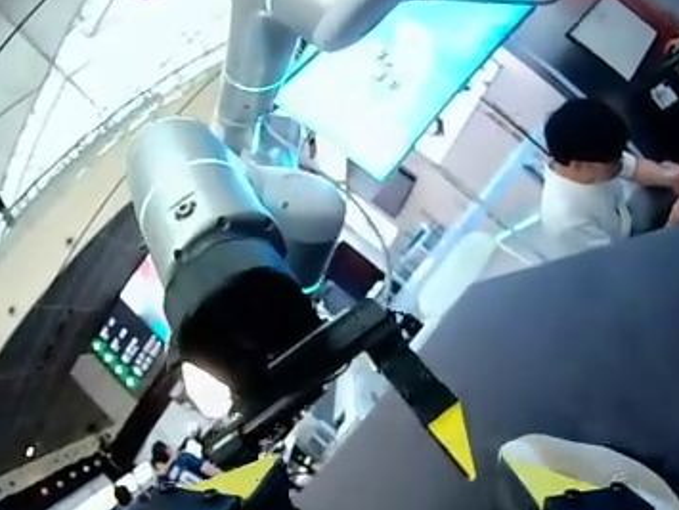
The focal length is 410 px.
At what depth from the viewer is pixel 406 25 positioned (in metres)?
1.47

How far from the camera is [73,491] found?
5.28 metres

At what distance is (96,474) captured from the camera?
5.73 metres

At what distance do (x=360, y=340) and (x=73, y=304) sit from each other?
7102mm

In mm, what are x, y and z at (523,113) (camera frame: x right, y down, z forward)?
(1102, -916, 2230)

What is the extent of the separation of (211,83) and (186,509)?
6.18 meters

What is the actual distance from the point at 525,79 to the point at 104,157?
18.577ft

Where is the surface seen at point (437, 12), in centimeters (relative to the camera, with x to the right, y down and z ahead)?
(35.8, -101.5, 141.8)

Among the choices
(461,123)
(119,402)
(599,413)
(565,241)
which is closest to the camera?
(599,413)

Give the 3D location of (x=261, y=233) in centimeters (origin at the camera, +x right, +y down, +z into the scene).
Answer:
(-5.3, -1.5, 27.2)

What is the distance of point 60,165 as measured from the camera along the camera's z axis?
493.7cm

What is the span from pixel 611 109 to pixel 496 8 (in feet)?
2.42

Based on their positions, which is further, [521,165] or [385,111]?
[521,165]

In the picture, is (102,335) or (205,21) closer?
(205,21)

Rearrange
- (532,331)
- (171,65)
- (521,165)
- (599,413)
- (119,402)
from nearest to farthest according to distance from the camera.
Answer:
(599,413), (532,331), (521,165), (171,65), (119,402)

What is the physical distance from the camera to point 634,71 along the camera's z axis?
136.7cm

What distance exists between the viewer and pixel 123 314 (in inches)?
255.88

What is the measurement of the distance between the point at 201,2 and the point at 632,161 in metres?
4.96

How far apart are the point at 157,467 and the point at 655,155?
12.846 feet

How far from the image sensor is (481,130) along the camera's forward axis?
3.70 metres

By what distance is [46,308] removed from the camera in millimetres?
5167

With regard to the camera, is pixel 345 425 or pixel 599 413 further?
pixel 345 425

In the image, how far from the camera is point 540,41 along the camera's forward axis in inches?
55.75
